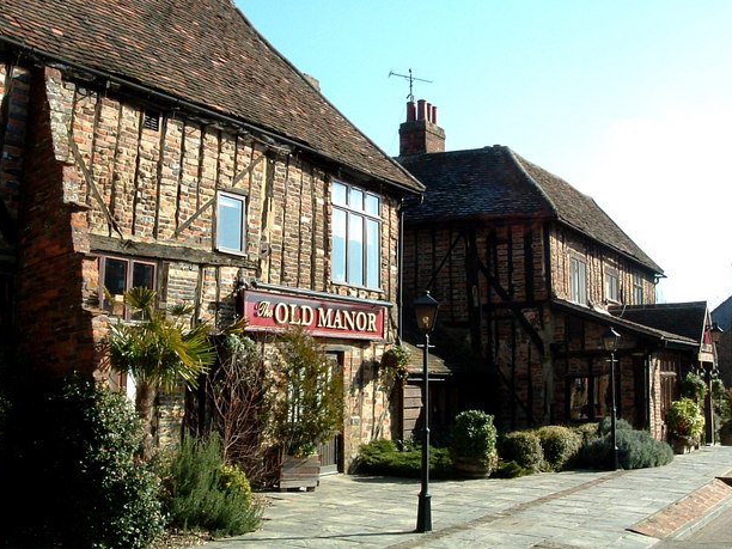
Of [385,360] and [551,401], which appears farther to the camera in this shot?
[551,401]

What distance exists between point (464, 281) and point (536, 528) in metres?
12.7

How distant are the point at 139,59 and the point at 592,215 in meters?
19.7

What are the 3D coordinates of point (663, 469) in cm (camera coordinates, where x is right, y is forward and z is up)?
(667, 1750, -438)

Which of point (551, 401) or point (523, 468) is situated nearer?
point (523, 468)

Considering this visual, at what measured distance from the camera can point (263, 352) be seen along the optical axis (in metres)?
13.4

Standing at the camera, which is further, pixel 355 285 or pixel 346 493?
pixel 355 285

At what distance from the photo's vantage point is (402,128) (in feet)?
91.6

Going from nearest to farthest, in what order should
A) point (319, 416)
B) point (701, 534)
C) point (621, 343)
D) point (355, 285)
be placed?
1. point (701, 534)
2. point (319, 416)
3. point (355, 285)
4. point (621, 343)

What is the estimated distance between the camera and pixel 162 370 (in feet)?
30.4

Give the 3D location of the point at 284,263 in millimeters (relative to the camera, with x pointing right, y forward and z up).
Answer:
(-1495, 14257, 197)

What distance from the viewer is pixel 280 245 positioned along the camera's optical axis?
1423cm

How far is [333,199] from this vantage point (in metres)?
15.7

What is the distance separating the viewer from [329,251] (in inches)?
605

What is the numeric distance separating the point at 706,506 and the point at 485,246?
10.9m

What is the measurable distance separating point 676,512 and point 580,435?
6590mm

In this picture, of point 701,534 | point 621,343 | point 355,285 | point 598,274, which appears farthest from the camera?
point 598,274

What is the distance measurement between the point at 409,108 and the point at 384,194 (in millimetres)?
10860

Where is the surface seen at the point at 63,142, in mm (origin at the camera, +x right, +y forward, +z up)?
(-3958, 10253, 1725)

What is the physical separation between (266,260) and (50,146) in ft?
15.2

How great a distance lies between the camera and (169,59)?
44.8 feet

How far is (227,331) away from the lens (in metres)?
12.3

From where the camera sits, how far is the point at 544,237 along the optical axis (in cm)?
2173
